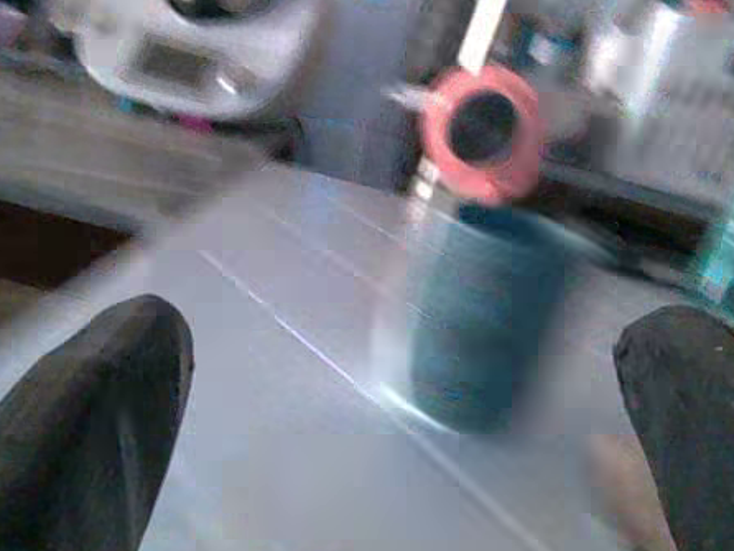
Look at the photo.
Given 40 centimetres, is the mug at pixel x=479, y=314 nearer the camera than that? Yes
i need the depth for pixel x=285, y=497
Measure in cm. 22.3 centimetres
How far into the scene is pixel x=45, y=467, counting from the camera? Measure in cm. 6.1 centimetres
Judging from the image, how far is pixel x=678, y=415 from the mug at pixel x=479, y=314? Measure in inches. 7.5 inches
